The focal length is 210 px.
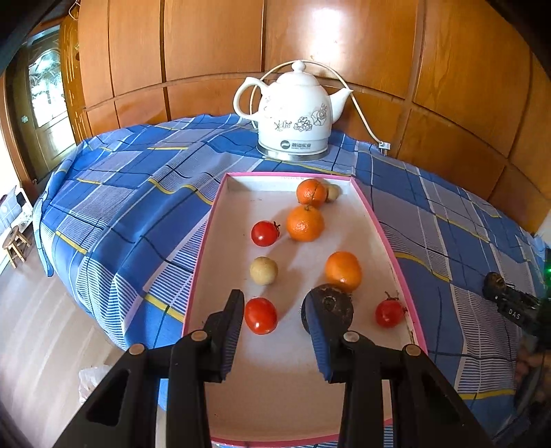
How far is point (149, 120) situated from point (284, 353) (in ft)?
3.011

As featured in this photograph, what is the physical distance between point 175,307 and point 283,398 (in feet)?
0.404

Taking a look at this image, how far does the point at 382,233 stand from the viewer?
0.213 m

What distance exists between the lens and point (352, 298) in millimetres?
187

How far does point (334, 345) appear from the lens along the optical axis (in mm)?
73

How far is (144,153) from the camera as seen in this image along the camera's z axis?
1.400 ft

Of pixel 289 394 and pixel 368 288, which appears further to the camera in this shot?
pixel 368 288

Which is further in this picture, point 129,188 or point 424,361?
point 129,188

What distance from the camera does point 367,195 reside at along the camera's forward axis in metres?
0.308

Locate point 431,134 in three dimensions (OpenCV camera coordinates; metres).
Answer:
(0.412, -0.276, 0.386)

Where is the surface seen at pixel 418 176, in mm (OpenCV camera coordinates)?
(342, -151, 399)

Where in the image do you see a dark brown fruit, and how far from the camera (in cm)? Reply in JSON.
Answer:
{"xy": [332, 303], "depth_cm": 15.7}

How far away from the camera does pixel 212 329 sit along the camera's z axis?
0.264 feet

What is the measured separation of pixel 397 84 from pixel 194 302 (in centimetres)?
59.1

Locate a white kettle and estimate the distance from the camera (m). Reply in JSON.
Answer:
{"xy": [296, 117], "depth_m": 0.321}

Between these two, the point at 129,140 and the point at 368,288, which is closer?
the point at 368,288

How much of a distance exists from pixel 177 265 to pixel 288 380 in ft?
0.518

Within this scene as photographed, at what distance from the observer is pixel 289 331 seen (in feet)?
0.542

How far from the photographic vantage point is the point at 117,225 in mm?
229

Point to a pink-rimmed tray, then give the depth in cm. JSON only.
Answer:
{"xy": [382, 240], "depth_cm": 20.8}
